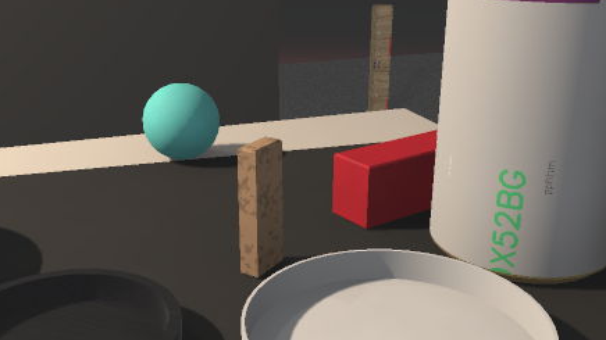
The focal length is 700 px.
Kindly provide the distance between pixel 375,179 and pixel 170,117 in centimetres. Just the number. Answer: 12.8
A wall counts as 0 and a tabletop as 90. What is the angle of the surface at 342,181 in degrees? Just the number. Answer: 0
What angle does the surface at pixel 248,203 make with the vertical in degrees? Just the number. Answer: 0
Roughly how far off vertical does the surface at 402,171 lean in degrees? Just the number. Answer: 0
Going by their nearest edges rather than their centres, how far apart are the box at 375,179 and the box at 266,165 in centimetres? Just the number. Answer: 4.7
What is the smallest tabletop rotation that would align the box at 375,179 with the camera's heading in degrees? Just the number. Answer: 53
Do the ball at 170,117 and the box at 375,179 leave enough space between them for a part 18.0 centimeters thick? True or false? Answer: False.
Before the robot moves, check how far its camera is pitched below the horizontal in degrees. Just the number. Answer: 20
